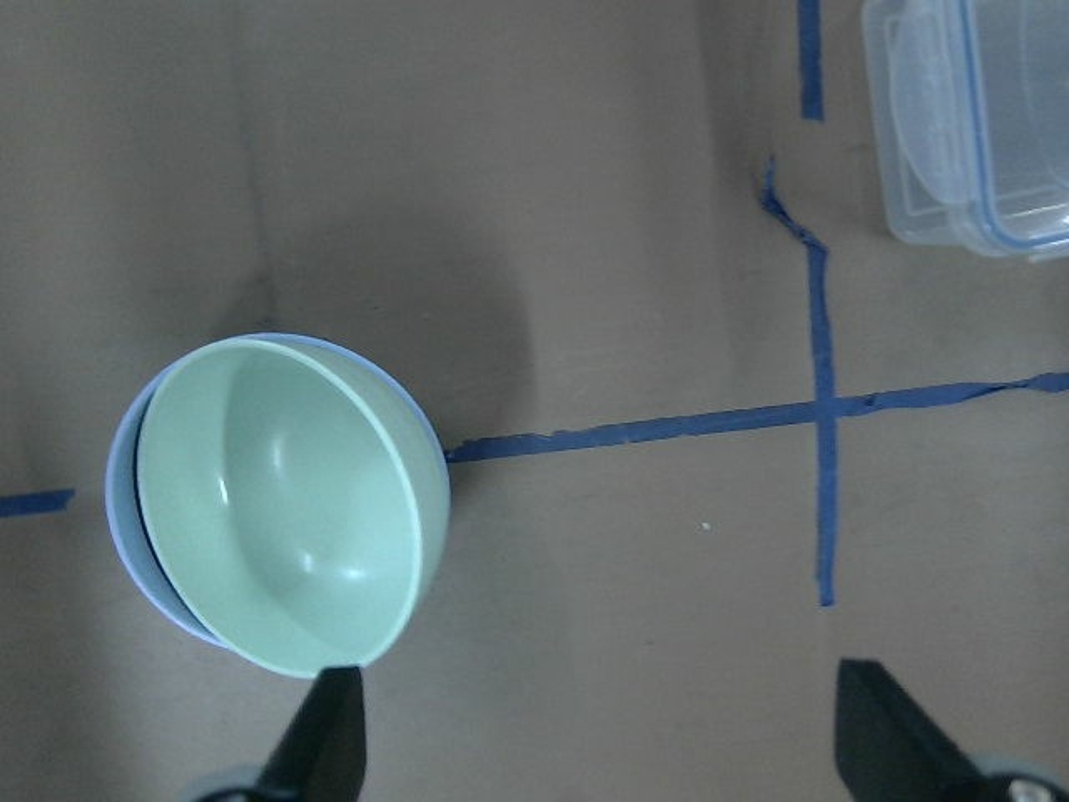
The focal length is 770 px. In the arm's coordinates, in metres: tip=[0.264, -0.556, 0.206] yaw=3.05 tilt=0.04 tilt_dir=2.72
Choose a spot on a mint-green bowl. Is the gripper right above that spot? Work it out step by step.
Mint-green bowl: pixel (294, 480)
Where the gripper would land: (547, 475)
Error right in the image: about -0.117 m
Error up in the image: about 0.003 m
Image right, in the arm's axes = (cos(yaw), sin(yaw)) = (cos(3.05), sin(3.05)) = (-0.996, 0.091)
Image up, in the arm's axes = (-sin(yaw), cos(yaw)) = (-0.091, -0.996)
Move = error right * image right + error up * image up = -0.117 * (-0.996, 0.091) + 0.003 * (-0.091, -0.996) = (0.116, -0.014) m
Goal = tip + move = (0.264, -0.556) + (0.116, -0.014) = (0.380, -0.570) m
Distance to move = sqrt(0.116^2 + (-0.014)^2) = 0.117 m
Lined up (within 0.02 m)? 0.117 >= 0.02, so no
